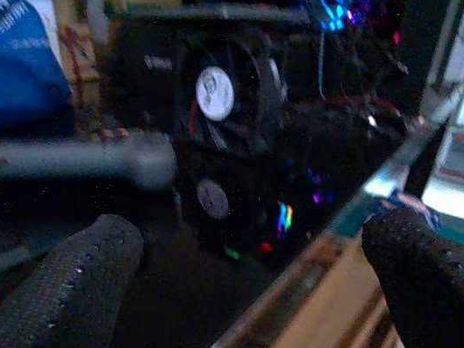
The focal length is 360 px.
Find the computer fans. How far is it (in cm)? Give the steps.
Pixel: (215, 92)
Edges: (231, 35), (231, 153)
Apparent size = 153 − 35 = 118 px
Physical size ≈ 12.1 cm
Distance from the camera = focal length × physical size ÷ apparent size = 360 × 12.1 ÷ 118 = 36.9 cm
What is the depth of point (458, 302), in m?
0.065
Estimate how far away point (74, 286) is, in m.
0.065
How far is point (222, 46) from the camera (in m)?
0.370
